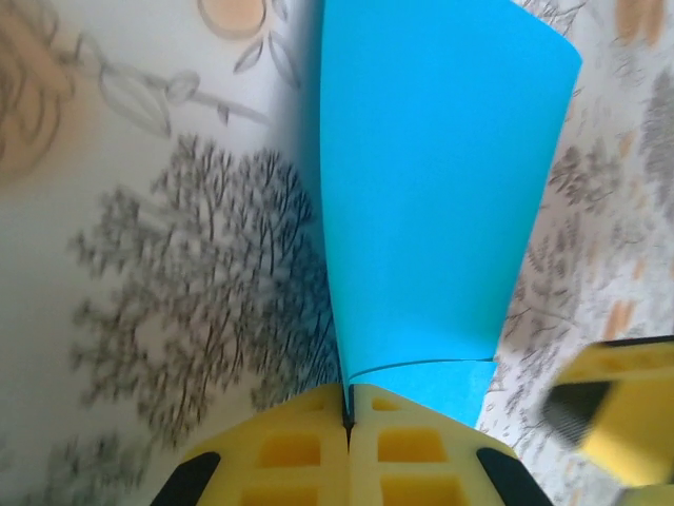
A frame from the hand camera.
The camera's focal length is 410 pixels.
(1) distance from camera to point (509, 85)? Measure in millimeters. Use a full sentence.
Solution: Along the camera's viewing axis, point (509, 85) is 128 millimeters out.
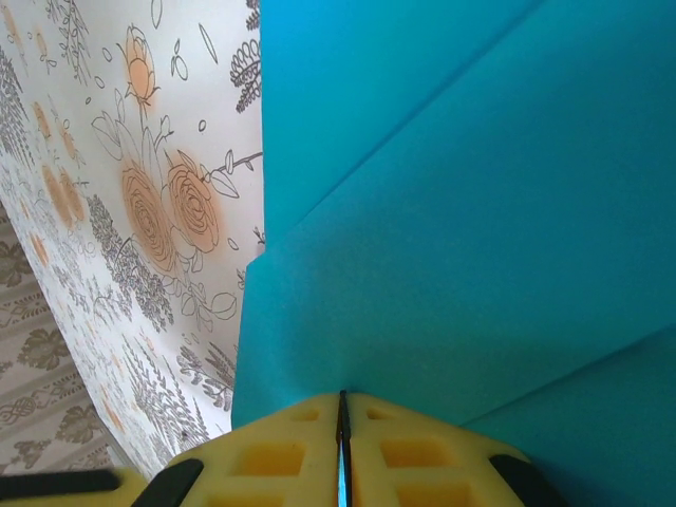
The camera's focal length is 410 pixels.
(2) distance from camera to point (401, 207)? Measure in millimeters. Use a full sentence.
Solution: Along the camera's viewing axis, point (401, 207) is 64 millimeters out.
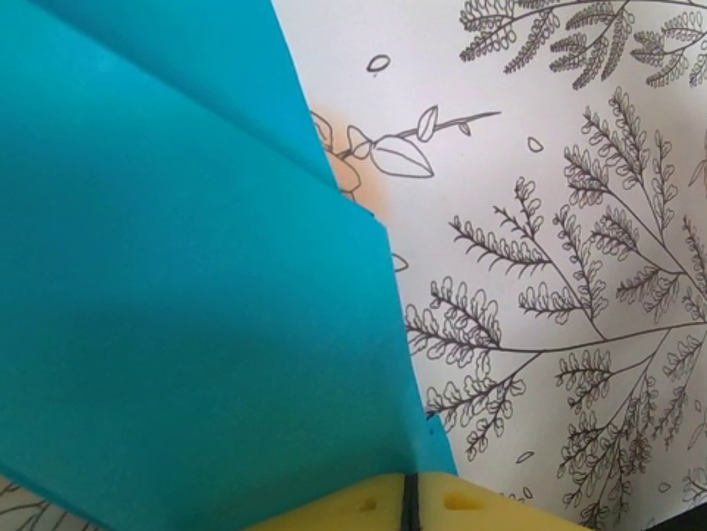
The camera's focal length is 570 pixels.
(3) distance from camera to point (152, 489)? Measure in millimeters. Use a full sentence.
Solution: Along the camera's viewing axis, point (152, 489) is 70 millimeters out.
